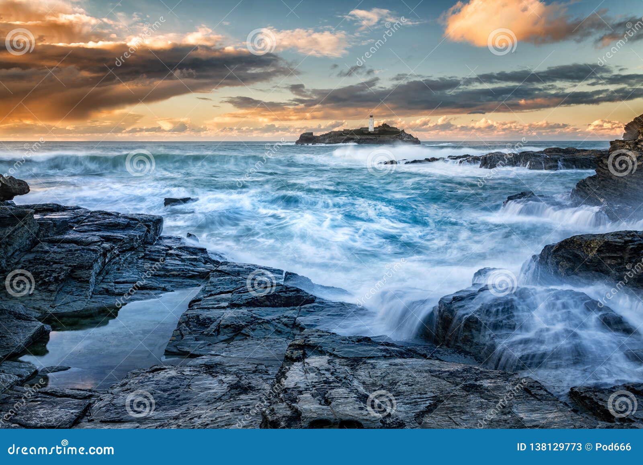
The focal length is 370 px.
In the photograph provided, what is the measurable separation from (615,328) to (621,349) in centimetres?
57

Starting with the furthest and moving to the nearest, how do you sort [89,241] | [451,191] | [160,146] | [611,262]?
[160,146], [451,191], [89,241], [611,262]

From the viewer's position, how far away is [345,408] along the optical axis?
3.26m

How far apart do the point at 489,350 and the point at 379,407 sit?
2.87m

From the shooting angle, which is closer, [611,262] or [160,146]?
[611,262]

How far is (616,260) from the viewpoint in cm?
735

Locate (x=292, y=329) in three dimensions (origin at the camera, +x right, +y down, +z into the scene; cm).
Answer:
(-49, 164, 627)

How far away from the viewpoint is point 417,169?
36.9 m

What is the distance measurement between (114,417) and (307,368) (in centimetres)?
199

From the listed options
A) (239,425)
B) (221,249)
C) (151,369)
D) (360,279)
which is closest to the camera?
(239,425)

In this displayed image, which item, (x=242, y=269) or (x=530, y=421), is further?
(x=242, y=269)

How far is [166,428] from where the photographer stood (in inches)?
134

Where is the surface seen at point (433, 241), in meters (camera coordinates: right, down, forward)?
(4.36, 0.36, 14.47)

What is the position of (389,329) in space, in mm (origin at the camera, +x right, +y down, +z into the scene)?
(1283, 1832, 6988)

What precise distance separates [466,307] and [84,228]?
962 cm

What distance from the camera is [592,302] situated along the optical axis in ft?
20.9

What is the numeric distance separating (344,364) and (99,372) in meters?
3.50

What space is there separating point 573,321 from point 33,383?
801 centimetres

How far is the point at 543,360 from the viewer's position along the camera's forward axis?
5250mm

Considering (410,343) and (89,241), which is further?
(89,241)

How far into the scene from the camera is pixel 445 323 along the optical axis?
20.3 feet

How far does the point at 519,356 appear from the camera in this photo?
529cm
